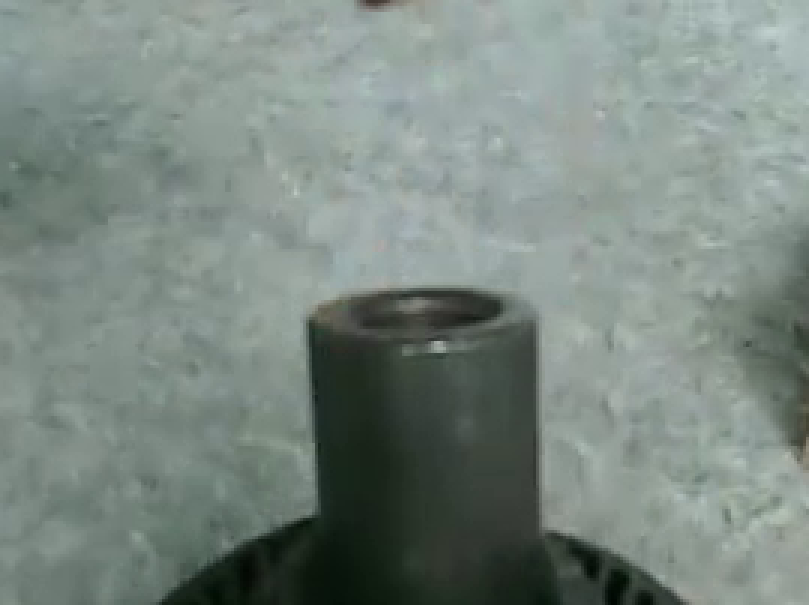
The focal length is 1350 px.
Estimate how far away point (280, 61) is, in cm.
37.4
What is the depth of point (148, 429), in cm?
27.8
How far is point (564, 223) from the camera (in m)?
0.331
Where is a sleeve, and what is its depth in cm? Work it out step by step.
Location: (423, 480)
Endpoints: (315, 523), (539, 521)
Size in the image = √((539 - 315)² + (523 - 521)²) = 224 px
Real size ≈ 1.9 cm
Depth = focal length × real size / size in the image = 1350 × 1.9 / 224 = 11.5 cm
